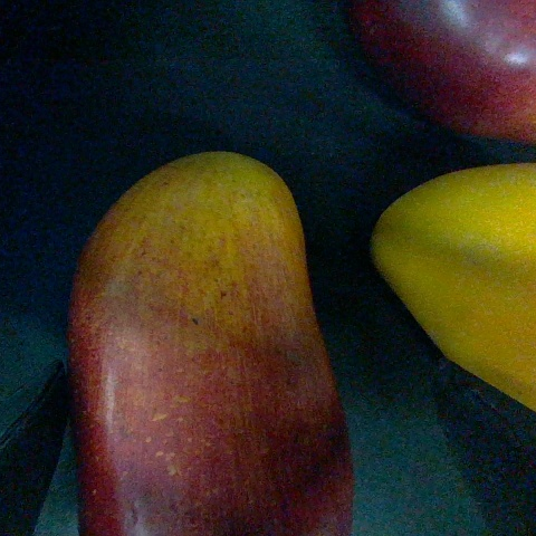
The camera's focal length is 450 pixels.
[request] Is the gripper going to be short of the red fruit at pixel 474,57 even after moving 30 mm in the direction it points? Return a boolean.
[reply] True
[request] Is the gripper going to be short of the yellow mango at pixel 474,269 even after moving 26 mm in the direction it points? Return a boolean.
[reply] False
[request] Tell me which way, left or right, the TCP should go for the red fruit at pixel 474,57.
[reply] Right
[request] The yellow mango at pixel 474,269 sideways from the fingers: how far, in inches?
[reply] Right by 2.1 in
